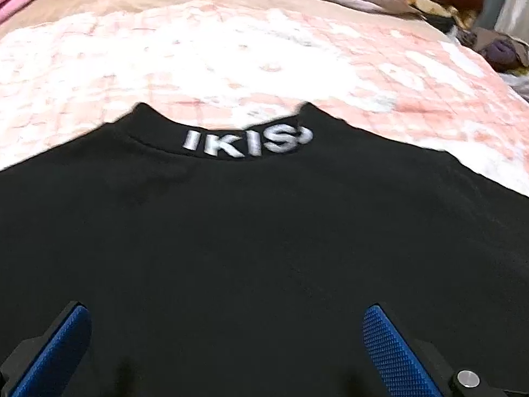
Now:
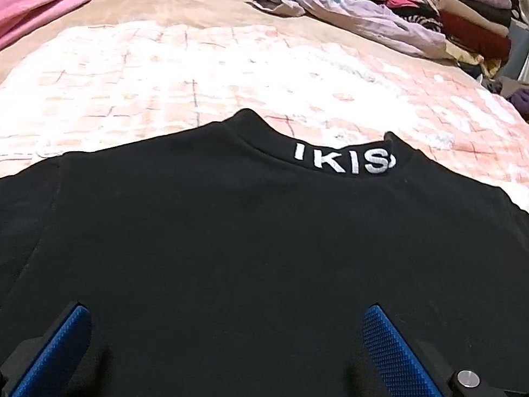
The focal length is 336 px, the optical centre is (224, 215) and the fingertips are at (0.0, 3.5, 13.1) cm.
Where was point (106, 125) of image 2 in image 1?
[24, 136]
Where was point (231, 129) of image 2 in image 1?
[120, 128]
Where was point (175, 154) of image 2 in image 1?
[70, 162]
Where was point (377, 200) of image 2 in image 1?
[280, 182]
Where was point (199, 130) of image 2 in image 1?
[92, 134]
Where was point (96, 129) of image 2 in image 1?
[16, 142]
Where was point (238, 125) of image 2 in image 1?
[128, 123]
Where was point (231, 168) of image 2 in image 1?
[116, 169]
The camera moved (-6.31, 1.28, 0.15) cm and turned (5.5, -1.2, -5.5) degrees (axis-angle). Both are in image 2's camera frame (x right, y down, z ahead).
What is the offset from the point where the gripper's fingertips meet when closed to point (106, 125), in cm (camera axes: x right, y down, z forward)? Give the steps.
Same point in image 1: (24, 136)
Lens distortion: too large to triangulate
Depth by eye ≈ 24.9 cm
Right of the camera ≈ -9.5 cm
Down from the camera ≈ -7.1 cm
From the fingertips = (right, down, depth) - fingertips = (-9.5, -7.1, 24.9) - (0.0, 3.5, 13.1) = (-9.5, -10.6, 11.8) cm
Would the fingertips close on that exact spot? no
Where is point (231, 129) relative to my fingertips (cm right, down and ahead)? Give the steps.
Same point in image 1: (120, 128)
Lens distortion: small
With the camera's turn undone = (120, 128) rotated by (-5.5, 1.2, 5.5) degrees = (137, 153)
Disparity in x = 137 - 231 = -94 px
Pixels from centre = 137 - 224 = -87 px
Depth = (focal length × move right - pixels from centre × move ahead) / disparity = (336 × (-6.31) - (-87) × 0.15) / (-94) = (-2120.16 - (-13.05)) / (-94) = -2107.11 / (-94) = 22.4 cm
Right of the camera ≈ 0.4 cm
Down from the camera ≈ -5.9 cm
From the fingertips = (right, down, depth) - fingertips = (0.4, -5.9, 22.4) - (0.0, 3.5, 13.1) = (0.4, -9.4, 9.3) cm
Would the fingertips close on that exact spot? no
